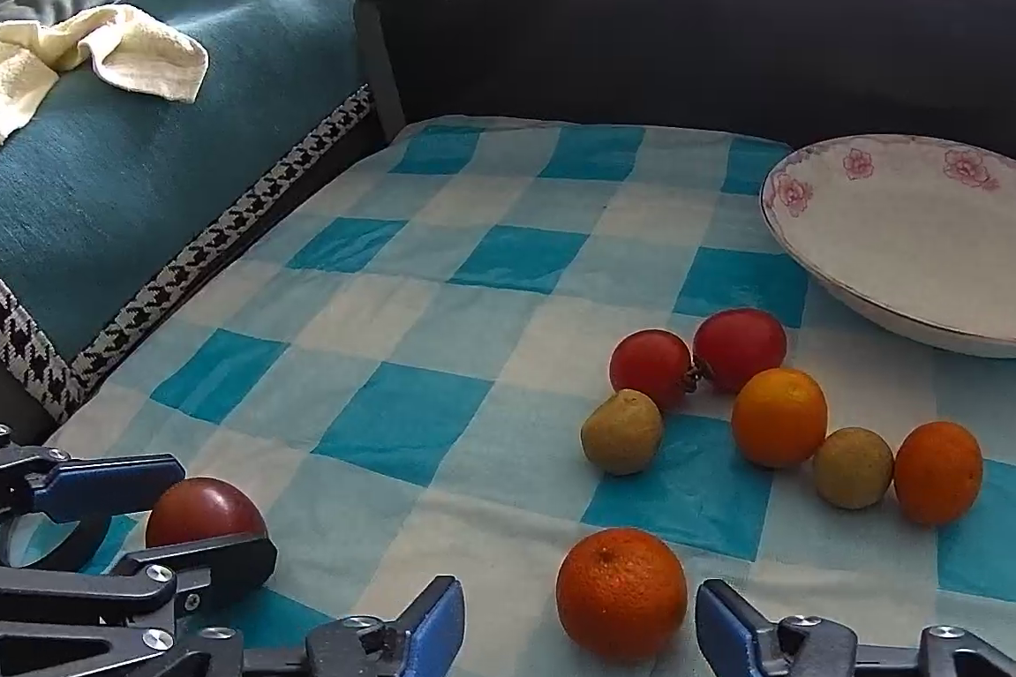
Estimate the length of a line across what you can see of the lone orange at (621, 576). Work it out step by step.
Real size ≈ 3.6 cm
Edge pixels: (621, 528), (621, 664)
Size in pixels = 664 - 528 = 136 px
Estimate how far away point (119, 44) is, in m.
0.257
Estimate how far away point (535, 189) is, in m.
0.364
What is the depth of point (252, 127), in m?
0.340
